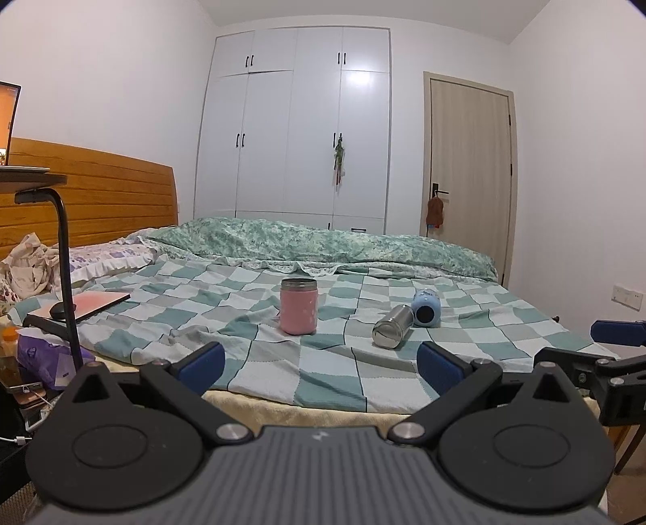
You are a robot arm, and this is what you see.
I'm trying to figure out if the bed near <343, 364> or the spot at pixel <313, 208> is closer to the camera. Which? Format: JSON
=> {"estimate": "bed near <343, 364>"}
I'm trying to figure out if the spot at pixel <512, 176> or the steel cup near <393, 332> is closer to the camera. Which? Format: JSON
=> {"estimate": "steel cup near <393, 332>"}
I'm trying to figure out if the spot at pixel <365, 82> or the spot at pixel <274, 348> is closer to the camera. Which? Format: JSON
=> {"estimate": "spot at pixel <274, 348>"}
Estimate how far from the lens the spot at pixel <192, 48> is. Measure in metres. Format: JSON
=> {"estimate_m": 1.92}
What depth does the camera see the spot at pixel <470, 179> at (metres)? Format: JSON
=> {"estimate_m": 2.26}
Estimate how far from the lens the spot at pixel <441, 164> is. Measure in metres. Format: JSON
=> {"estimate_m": 2.27}
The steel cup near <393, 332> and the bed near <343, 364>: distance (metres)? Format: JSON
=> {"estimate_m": 0.12}
